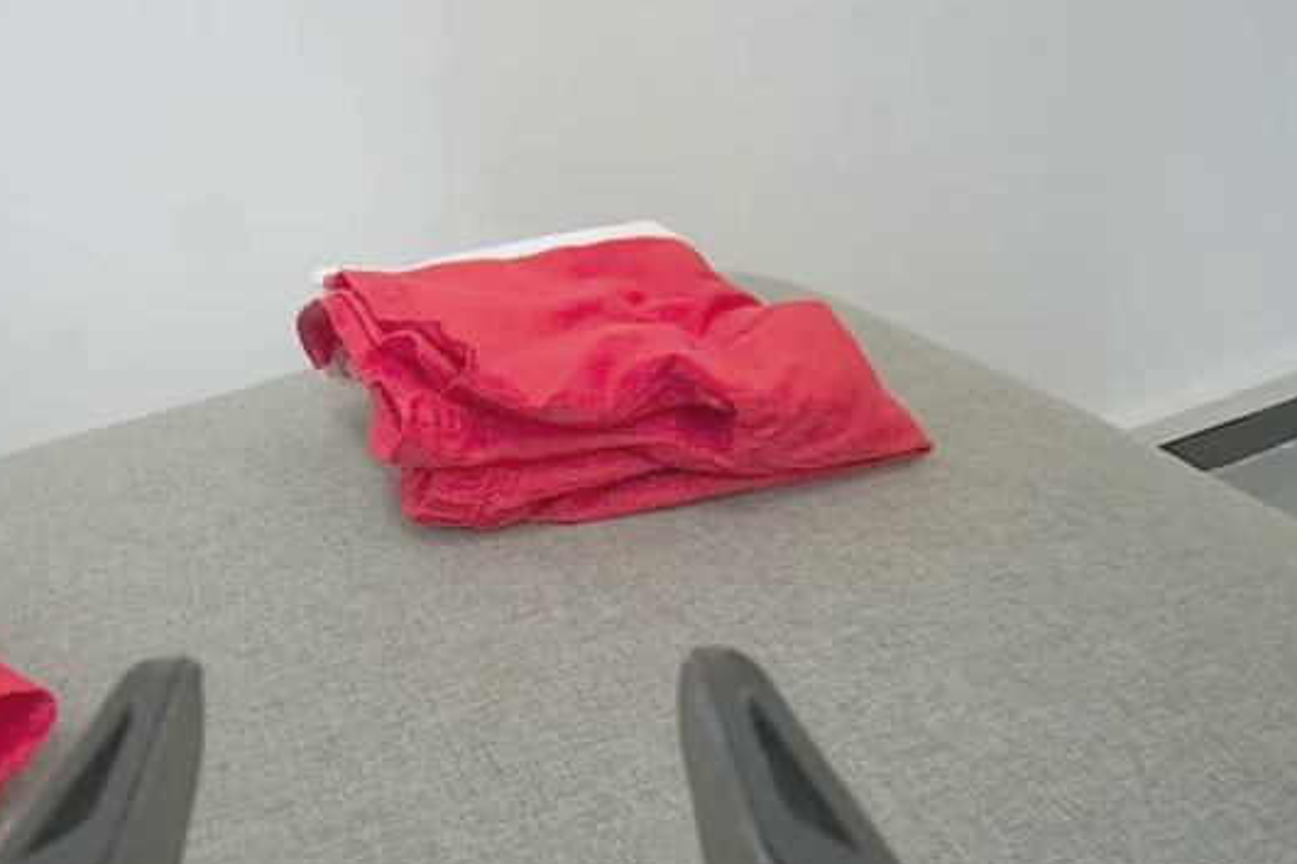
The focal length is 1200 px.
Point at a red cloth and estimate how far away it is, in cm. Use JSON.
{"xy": [593, 385], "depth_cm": 31.9}
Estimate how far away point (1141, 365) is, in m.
0.86
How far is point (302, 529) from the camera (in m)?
0.36
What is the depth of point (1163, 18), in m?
0.73
